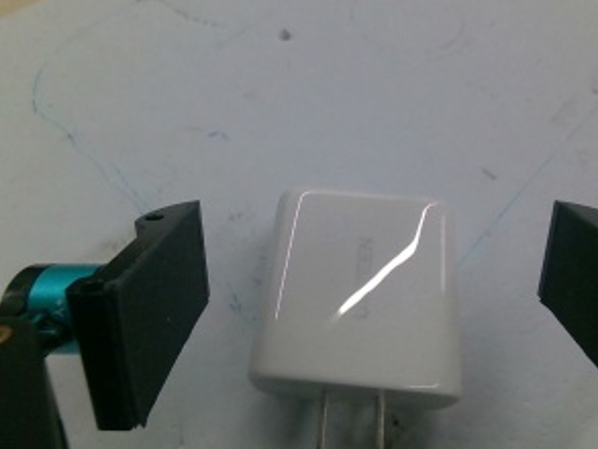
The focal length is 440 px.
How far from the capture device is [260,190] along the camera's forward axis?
148 mm

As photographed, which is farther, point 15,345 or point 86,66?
point 86,66

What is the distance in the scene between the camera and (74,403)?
0.113 meters

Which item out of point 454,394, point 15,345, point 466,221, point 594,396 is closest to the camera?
point 15,345

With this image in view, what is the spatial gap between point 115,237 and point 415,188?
0.097 metres

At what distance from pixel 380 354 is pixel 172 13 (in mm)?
171

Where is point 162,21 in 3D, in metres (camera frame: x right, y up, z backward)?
(-0.057, 0.086, -0.192)

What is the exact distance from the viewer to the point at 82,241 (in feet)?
0.463

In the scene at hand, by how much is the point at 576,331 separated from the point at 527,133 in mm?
92

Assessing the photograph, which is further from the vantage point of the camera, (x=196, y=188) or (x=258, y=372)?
(x=196, y=188)

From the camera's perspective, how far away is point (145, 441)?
0.113 m

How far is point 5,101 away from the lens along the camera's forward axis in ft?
0.564

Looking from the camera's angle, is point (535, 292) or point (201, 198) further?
point (201, 198)

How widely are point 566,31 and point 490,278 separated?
127 mm

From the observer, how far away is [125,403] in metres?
0.073

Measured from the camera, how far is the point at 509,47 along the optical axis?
0.177 m

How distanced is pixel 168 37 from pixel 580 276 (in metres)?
0.173

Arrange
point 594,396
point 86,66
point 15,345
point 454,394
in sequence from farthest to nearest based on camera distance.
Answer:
point 86,66 > point 594,396 > point 454,394 > point 15,345

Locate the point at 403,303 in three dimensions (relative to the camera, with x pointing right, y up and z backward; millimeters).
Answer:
(24, -18, -98)

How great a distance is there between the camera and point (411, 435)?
110mm

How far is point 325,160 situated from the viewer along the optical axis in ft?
0.501

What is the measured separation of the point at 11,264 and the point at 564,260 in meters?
0.150

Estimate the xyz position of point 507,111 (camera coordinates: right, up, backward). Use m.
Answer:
(0.079, 0.043, -0.160)
